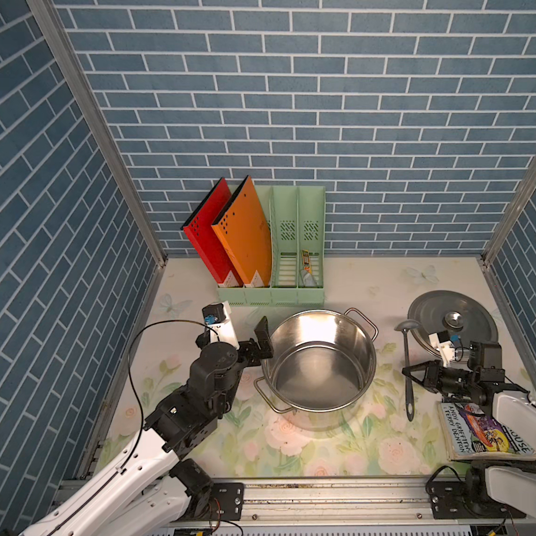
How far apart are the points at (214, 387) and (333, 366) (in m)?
0.480
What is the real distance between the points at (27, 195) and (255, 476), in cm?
75.7
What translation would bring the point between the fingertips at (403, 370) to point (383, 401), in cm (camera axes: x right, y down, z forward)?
-4.3, 9.2, 3.9
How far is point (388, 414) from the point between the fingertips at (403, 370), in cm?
12.3
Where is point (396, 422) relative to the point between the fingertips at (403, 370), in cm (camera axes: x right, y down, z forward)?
-1.7, 13.3, 0.6
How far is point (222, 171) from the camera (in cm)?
100.9
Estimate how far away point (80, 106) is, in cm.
83.8
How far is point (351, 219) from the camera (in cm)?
113.6
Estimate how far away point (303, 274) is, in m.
1.156
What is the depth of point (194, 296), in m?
1.108
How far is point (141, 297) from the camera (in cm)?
115.3
